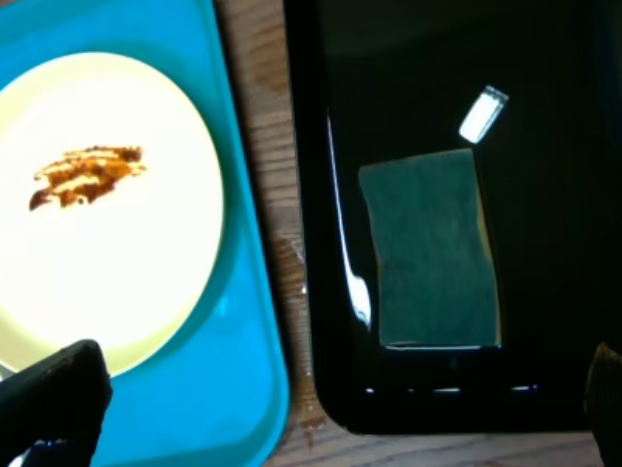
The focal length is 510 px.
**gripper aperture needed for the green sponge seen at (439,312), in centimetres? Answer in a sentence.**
Side to side, the width of the green sponge seen at (439,312) is about 5.6 cm.

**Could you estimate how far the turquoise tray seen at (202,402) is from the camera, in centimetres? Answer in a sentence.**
Along the camera's viewing axis, the turquoise tray seen at (202,402) is 27.4 cm out.

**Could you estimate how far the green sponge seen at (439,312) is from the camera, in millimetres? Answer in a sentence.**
The estimated depth of the green sponge seen at (439,312) from the camera is 247 mm.

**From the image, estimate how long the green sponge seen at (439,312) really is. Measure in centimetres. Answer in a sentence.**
At its longest, the green sponge seen at (439,312) measures roughly 9.4 cm.

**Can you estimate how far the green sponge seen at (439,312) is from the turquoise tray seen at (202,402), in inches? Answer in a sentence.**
The segment joining the turquoise tray seen at (202,402) and the green sponge seen at (439,312) has a length of 5.5 in.

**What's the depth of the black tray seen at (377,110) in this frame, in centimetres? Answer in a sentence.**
The black tray seen at (377,110) has a depth from the camera of 26.9 cm.

